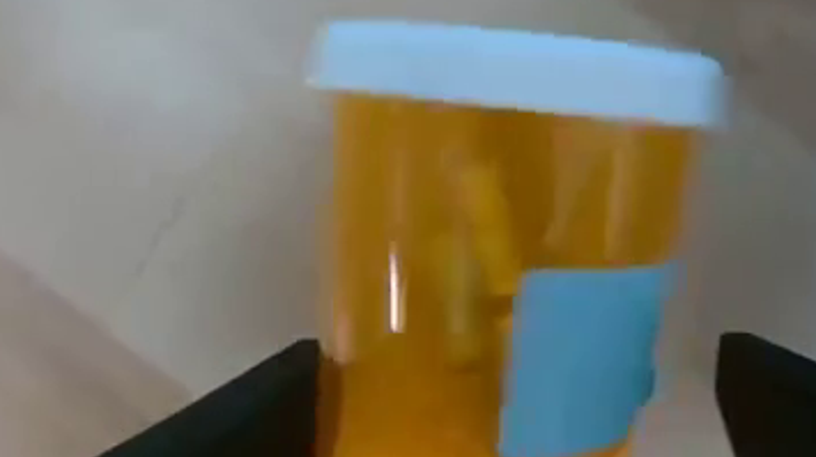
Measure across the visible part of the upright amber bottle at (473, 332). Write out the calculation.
Real size ≈ 4.1 cm
Edge pixels: (327, 332), (658, 332)
Size in pixels = 658 - 327 = 331 px
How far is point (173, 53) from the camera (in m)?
0.111
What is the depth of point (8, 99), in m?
0.114
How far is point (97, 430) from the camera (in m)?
0.121
